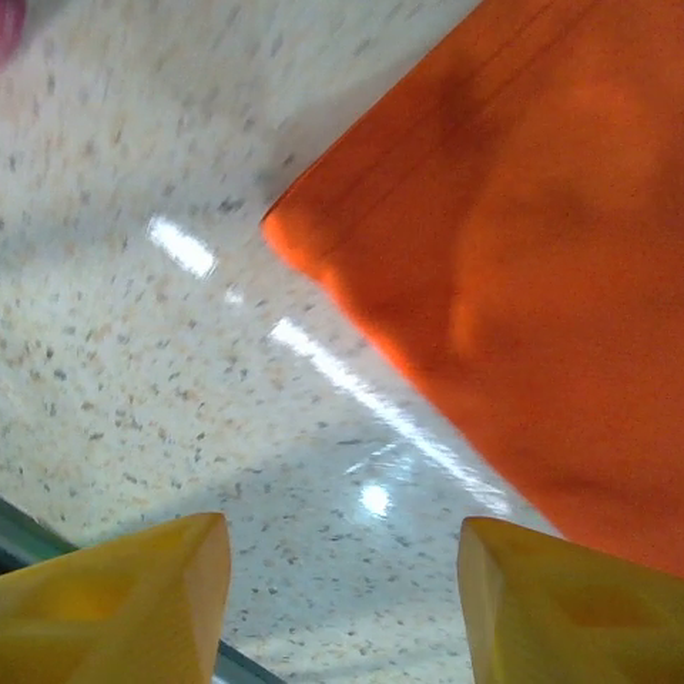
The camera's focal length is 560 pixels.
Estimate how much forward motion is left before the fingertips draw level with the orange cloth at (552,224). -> About 2.6 in, forward only.
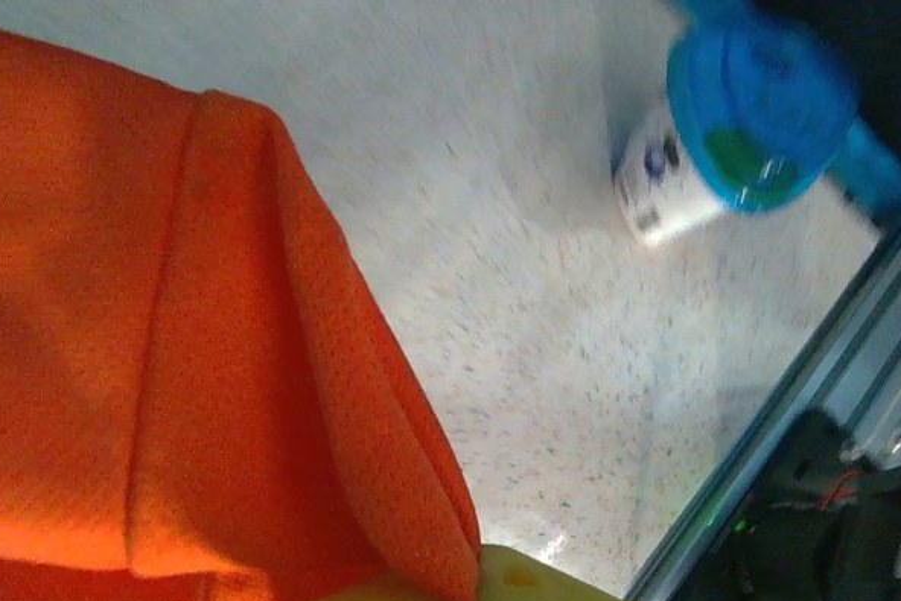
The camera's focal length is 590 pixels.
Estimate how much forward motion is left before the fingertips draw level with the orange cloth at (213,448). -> About 1.6 in, forward only.
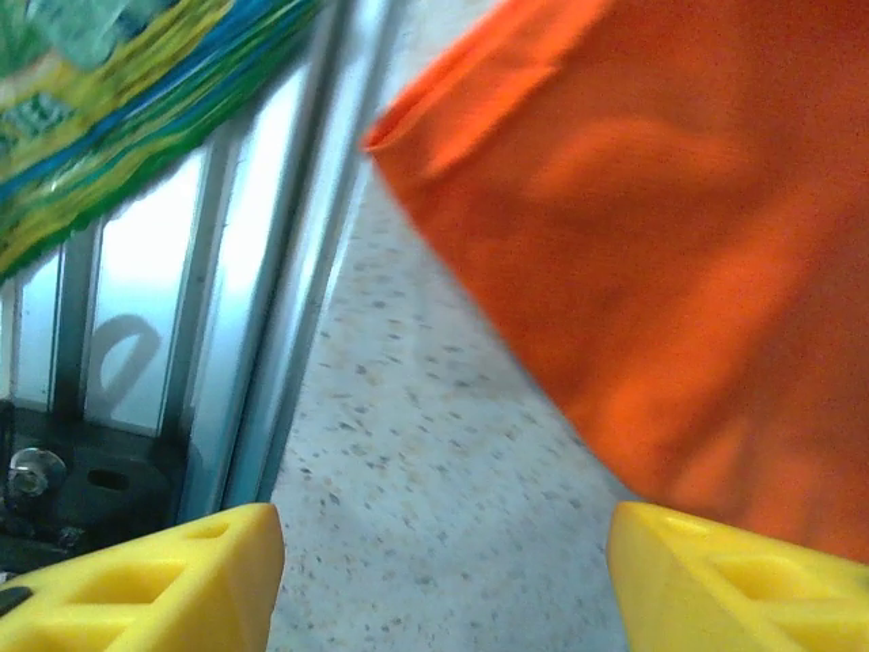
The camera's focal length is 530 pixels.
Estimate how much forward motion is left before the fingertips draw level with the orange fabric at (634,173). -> About 2.7 in, forward only.
